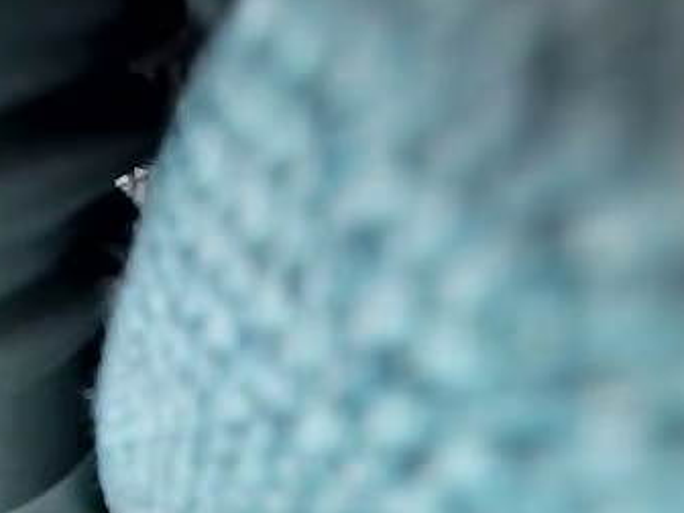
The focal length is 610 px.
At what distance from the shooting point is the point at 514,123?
3.07 inches

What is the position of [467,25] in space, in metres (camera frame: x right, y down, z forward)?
(0.014, -0.026, 0.078)

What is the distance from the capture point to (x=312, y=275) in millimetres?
66

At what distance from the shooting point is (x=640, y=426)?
72 millimetres

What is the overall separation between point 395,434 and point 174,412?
0.079 ft

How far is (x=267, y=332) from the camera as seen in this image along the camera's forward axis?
6.6 centimetres

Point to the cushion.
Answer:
(505, 322)

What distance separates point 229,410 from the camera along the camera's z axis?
64mm

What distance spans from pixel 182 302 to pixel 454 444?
3.8 cm

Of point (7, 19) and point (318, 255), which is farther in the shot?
point (318, 255)

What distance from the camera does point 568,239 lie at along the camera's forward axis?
7.6cm

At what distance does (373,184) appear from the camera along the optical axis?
8.4 centimetres

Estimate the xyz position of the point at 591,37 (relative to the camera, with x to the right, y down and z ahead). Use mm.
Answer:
(26, -23, 75)

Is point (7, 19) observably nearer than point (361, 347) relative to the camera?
Yes

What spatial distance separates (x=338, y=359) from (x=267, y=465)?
0.042ft

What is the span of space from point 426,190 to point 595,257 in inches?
0.80

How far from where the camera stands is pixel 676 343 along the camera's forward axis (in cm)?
7.2
